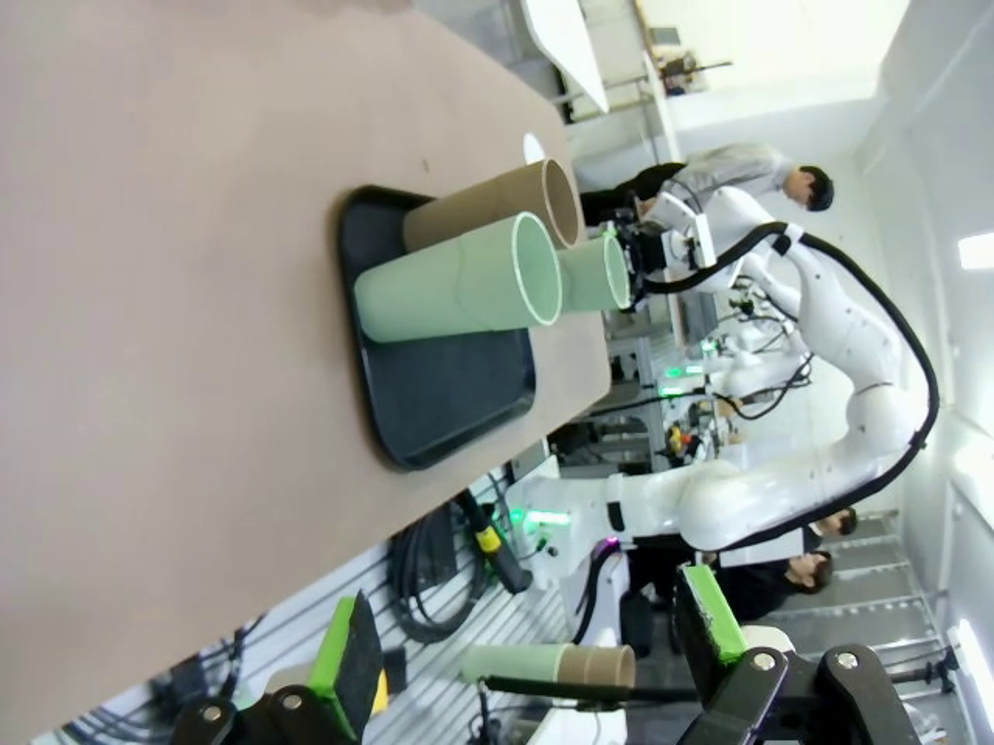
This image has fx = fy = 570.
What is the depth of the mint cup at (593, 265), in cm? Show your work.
Actual size ≈ 8.0 cm
Edge pixels: (592, 240), (597, 311)
Size in the image = sqrt((597 - 592)^2 + (311 - 240)^2) = 71 px
Depth = focal length * actual size / size in the image = 570 * 8.0 / 71 = 64.2 cm
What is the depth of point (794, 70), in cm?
359.9
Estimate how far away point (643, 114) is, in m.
3.795
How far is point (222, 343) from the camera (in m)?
0.345
